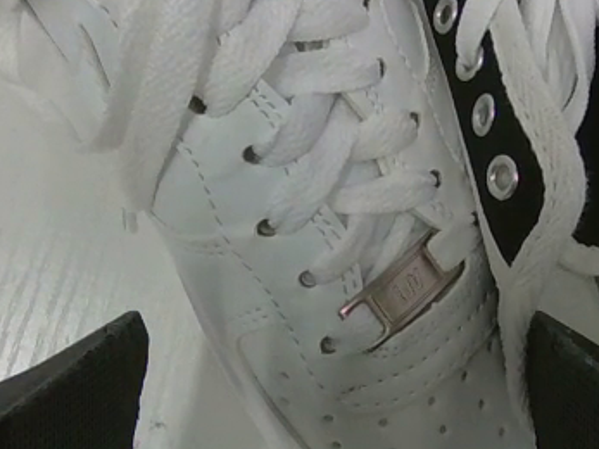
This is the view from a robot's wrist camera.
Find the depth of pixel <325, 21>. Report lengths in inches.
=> 5 inches.
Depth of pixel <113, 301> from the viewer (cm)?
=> 19 centimeters.
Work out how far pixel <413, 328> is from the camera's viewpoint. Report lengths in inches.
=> 5 inches.
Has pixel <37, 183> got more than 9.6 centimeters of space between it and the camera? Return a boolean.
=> True
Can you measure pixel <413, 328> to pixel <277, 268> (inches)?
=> 1 inch.
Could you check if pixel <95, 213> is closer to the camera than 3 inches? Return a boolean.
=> False
